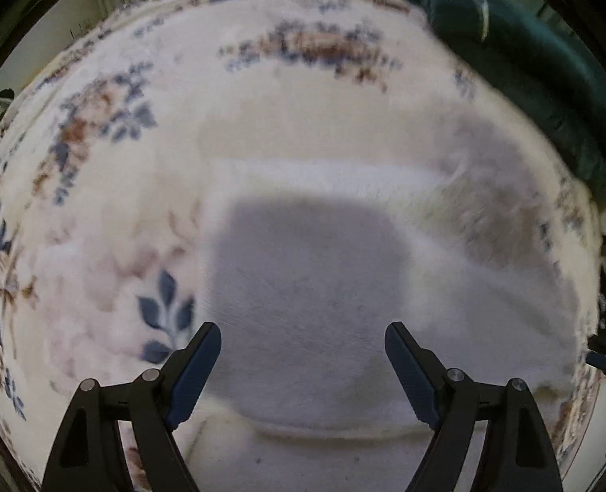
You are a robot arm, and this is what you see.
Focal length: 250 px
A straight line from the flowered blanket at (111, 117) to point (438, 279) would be 35.6 centimeters long.
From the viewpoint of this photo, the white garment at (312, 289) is 15.8 centimeters away.
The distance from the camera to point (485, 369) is 15.4 centimeters.
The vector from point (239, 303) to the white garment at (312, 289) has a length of 4.7 centimeters.
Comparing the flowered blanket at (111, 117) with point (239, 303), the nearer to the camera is point (239, 303).
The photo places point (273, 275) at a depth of 15.8 centimeters.
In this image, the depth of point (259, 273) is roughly 15.7 centimeters.
